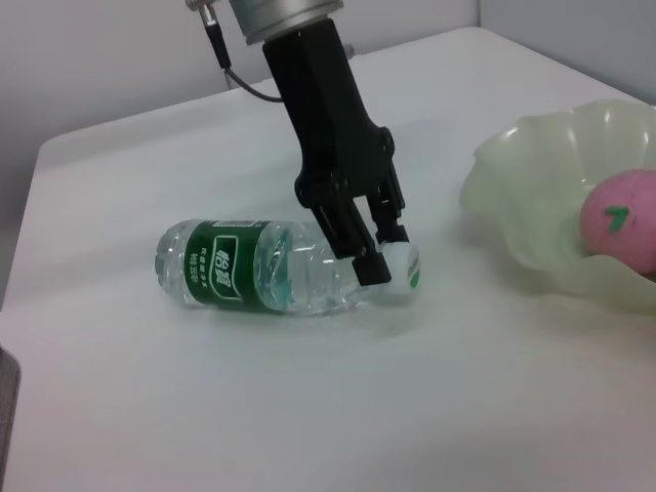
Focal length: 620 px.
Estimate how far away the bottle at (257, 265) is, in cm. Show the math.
Physical span ≈ 18.1 cm
Endpoints: (155, 262), (418, 272)
Span in pixels = sqrt((418 - 155)^2 + (272 - 262)^2) = 263 px
Distance = focal length * physical span / span in pixels = 620 * 18.1 / 263 = 42.7 cm
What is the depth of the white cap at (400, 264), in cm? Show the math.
Physical span ≈ 3.4 cm
Endpoints: (399, 242), (402, 296)
Span in pixels = sqrt((402 - 399)^2 + (296 - 242)^2) = 54 px
Distance = focal length * physical span / span in pixels = 620 * 3.4 / 54 = 39.0 cm
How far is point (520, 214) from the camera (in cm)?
45.1
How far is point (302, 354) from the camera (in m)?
0.39
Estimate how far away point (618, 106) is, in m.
0.48
